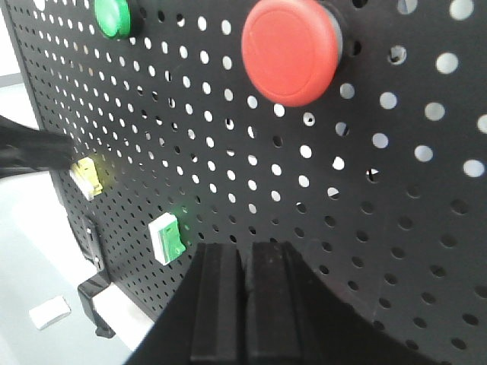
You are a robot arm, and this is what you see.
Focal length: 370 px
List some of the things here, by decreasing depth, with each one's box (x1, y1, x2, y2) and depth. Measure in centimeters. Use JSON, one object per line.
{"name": "black bracket", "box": [78, 217, 115, 338], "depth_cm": 47.3}
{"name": "yellow and white switch", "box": [70, 157, 103, 201], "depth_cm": 35.9}
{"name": "green and white switch", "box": [148, 213, 186, 265], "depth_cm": 28.1}
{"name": "green round button", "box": [94, 0, 132, 39], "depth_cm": 21.2}
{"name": "black perforated board", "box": [4, 0, 487, 364], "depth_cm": 16.5}
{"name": "red round button", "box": [242, 0, 341, 106], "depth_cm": 14.1}

